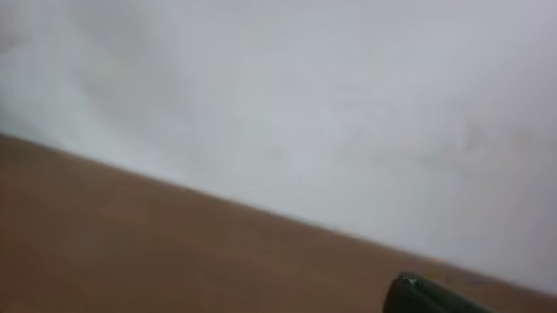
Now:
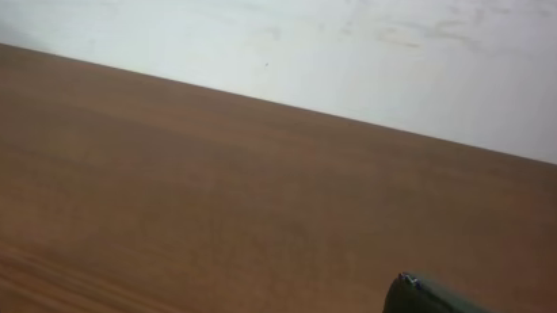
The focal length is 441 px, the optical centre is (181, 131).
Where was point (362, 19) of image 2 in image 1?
[357, 143]
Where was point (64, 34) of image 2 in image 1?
[81, 136]
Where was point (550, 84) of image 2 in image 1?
[538, 216]
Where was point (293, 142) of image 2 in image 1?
[291, 258]
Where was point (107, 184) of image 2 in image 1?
[110, 293]
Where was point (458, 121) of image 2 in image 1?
[453, 245]
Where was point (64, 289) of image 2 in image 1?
out of view
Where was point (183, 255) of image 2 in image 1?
out of view
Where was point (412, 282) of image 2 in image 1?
on the gripper
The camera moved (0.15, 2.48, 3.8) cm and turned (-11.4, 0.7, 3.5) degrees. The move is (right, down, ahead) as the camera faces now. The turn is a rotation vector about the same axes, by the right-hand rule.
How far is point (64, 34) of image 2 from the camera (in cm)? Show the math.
In image 1: (81, 136)
Lens distortion: small
Corrected for the turn = (81, 136) rotated by (11.4, -0.7, -3.5) degrees = (71, 54)
Parallax in y = 54 − 34 = 20 px
Pixels from centre = 54 − 131 = -77 px
Depth = (focal length × move down − pixels from centre × move ahead) / parallax = (441 × 2.48 − (-77) × 3.8) / 20 = (1093.68 − (-292.6)) / 20 = 1386.28 / 20 = 69.3 cm
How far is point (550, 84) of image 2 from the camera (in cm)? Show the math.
In image 1: (538, 216)
Lens distortion: small
Corrected for the turn = (538, 216) rotated by (11.4, -0.7, -3.5) degrees = (526, 106)
Parallax in x = 526 − 550 = -24 px
Pixels from centre = 526 − 181 = 345 px
Depth = (focal length × move right − pixels from centre × move ahead) / parallax = (441 × 0.15 − 345 × 3.8) / (-24) = (66.15 − 1311) / (-24) = -1244.85 / (-24) = 51.9 cm
